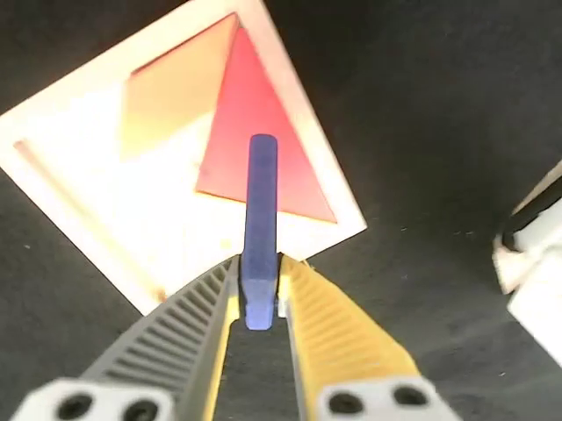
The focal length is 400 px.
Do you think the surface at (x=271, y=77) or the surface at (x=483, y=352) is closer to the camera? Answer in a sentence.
The surface at (x=271, y=77) is closer to the camera.

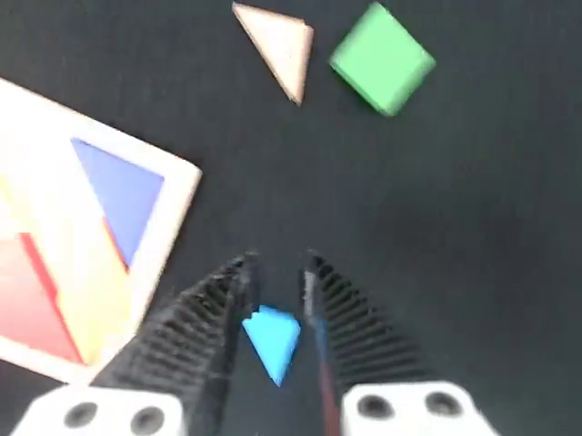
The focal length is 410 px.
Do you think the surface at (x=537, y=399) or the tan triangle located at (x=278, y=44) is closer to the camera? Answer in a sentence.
The tan triangle located at (x=278, y=44) is closer to the camera.

